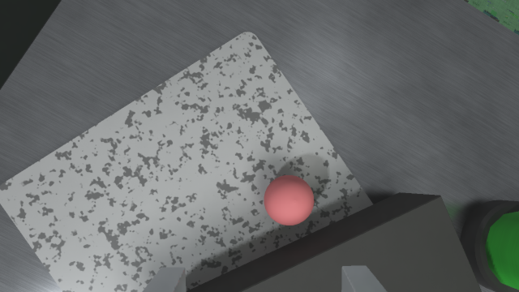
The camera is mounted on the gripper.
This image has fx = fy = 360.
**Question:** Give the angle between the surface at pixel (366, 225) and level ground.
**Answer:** 90 degrees

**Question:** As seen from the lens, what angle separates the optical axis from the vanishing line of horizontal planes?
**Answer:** 80 degrees

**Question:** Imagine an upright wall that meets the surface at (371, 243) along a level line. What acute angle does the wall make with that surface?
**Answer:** 90 degrees

